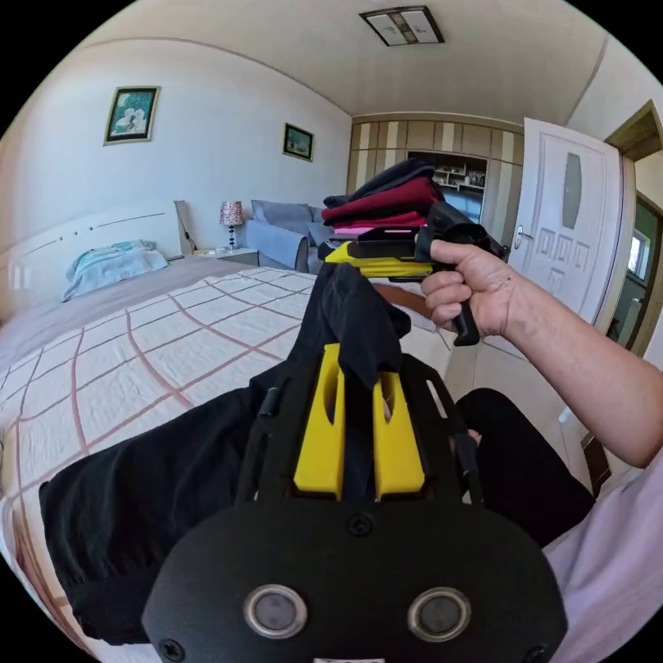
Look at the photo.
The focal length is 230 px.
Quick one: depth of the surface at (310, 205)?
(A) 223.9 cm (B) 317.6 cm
(B)
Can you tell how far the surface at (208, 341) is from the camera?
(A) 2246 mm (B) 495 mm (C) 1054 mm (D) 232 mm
(B)
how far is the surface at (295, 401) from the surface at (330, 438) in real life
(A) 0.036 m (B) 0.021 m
(B)
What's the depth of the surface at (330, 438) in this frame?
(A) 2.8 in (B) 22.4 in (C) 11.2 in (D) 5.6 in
(A)
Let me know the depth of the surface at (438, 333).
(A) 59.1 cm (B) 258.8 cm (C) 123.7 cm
(A)
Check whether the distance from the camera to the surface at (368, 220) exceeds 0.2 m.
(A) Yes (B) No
(A)
